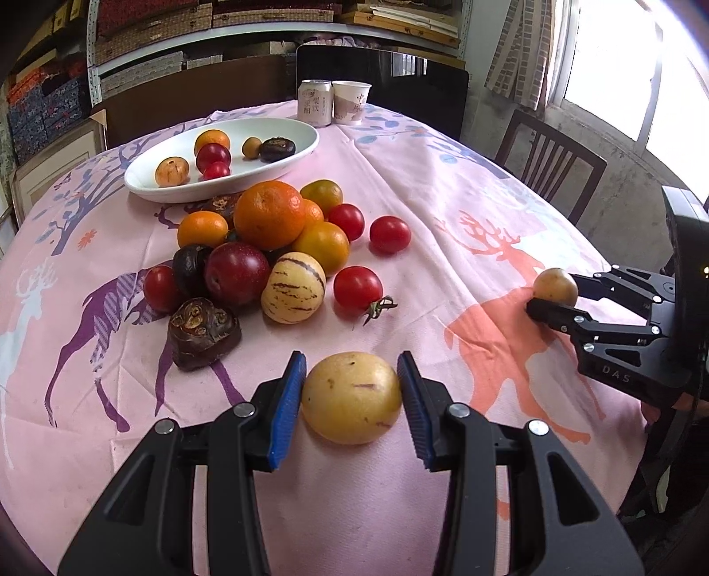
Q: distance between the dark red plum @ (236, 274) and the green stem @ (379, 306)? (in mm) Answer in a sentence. In the real scene, the dark red plum @ (236, 274) and the green stem @ (379, 306) are separated by 81 mm, point to point.
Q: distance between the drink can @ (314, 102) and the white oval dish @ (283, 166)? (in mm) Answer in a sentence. In the real scene, the drink can @ (314, 102) and the white oval dish @ (283, 166) are separated by 255 mm, point to point.
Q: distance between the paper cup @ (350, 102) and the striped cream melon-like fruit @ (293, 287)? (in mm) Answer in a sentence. In the real scene, the paper cup @ (350, 102) and the striped cream melon-like fruit @ (293, 287) are separated by 430 mm, point to point.
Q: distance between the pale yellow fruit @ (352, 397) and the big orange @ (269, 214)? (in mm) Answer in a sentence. In the real scene, the pale yellow fruit @ (352, 397) and the big orange @ (269, 214) are separated by 108 mm, point to point.
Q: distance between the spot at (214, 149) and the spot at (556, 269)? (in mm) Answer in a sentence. In the real scene, the spot at (214, 149) and the spot at (556, 269) are separated by 343 mm, point to point.
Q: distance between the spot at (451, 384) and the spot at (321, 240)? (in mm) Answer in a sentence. In the real scene, the spot at (451, 384) and the spot at (321, 240) are separated by 115 mm, point to point.
